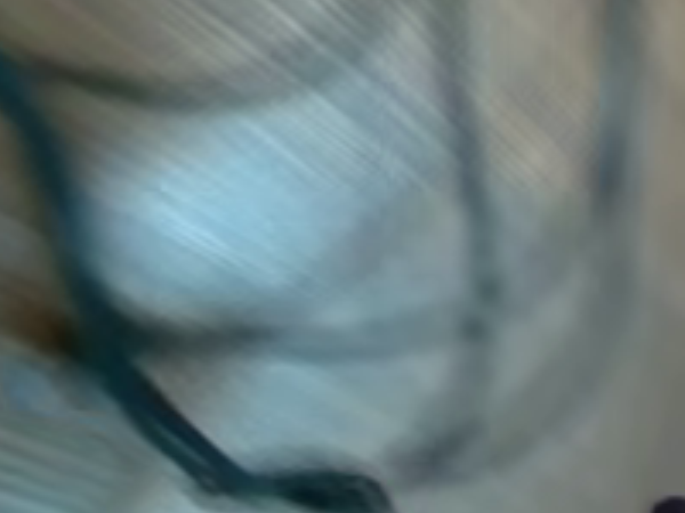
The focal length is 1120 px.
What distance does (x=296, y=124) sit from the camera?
28.4 cm

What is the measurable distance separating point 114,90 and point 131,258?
0.04 metres

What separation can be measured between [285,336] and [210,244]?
4.3 cm

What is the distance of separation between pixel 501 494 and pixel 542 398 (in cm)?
3.8

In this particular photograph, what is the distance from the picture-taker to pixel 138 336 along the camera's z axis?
280mm

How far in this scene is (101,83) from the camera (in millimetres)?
244

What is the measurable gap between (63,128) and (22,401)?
0.07 metres

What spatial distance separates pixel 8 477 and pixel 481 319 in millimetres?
159

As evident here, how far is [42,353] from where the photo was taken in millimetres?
264

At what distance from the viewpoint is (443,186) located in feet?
1.08

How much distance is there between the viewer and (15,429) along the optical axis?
0.878 ft

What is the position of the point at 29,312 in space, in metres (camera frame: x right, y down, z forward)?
(-0.074, 0.014, 0.257)

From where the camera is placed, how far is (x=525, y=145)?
1.126 ft

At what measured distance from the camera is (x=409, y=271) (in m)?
0.33

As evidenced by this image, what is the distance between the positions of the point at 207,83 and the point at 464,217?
0.11m

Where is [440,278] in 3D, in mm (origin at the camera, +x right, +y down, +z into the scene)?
(28, 6, 343)

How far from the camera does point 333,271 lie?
0.31 meters

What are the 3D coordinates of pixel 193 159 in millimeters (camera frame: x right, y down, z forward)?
(-37, -24, 268)
